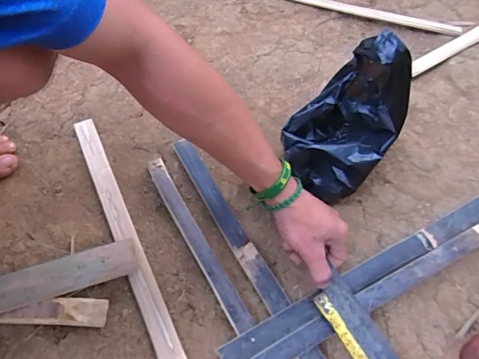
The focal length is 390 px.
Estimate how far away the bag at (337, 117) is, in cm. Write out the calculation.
Endpoints: (410, 53), (295, 175)
Real size ≈ 20.8 cm
Size in the image = √((410 − 295)² + (175 − 53)²) = 168 px
Distance from the camera = focal length × real size / size in the image = 390 × 20.8 / 168 = 48.3 cm
